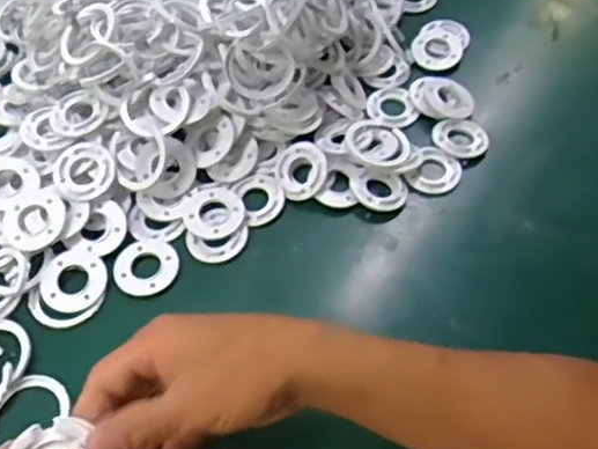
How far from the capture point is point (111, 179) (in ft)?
1.634

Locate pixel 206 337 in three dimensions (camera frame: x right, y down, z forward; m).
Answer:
(-0.047, 0.057, 0.349)

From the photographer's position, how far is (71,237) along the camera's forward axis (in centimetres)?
49.8

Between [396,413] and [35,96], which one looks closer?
[396,413]

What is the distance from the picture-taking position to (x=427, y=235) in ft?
1.623

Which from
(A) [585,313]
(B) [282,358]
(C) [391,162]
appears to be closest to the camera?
(B) [282,358]

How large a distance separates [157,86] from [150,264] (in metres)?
0.131

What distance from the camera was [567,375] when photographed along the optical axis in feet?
1.160

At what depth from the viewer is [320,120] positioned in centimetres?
52.5

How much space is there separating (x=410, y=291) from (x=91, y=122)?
0.266m

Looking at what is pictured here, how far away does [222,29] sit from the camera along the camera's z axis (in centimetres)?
49.7

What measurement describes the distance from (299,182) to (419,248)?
0.105 meters

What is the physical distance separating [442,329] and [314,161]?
15.5cm

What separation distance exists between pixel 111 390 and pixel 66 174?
0.197 m

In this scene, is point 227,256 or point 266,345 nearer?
point 266,345

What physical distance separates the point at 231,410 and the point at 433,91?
1.061ft

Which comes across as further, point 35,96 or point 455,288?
point 35,96

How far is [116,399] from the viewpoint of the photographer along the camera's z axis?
368mm

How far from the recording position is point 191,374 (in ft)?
1.125

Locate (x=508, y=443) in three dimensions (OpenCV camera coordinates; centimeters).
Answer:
(10.8, 11.2, 34.5)

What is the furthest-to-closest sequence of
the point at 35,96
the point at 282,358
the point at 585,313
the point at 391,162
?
the point at 35,96 > the point at 391,162 > the point at 585,313 > the point at 282,358

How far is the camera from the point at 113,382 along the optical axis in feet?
1.197

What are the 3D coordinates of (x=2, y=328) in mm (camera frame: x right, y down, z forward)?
(-197, 69, 463)
